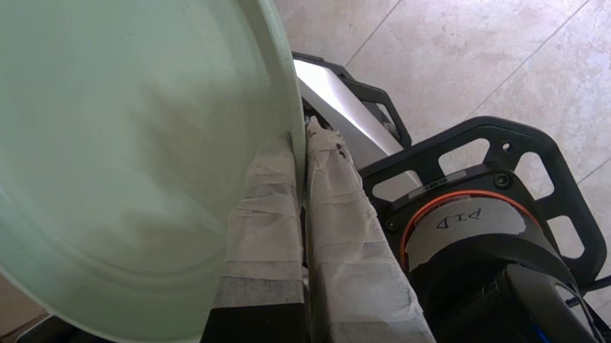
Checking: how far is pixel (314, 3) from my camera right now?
1.08 meters
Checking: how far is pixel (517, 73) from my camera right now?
1.09 meters
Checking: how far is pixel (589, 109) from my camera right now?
1.11 meters
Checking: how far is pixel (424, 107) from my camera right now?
1.15 meters
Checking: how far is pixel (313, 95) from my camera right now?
0.90 meters
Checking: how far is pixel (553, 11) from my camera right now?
1.03 meters
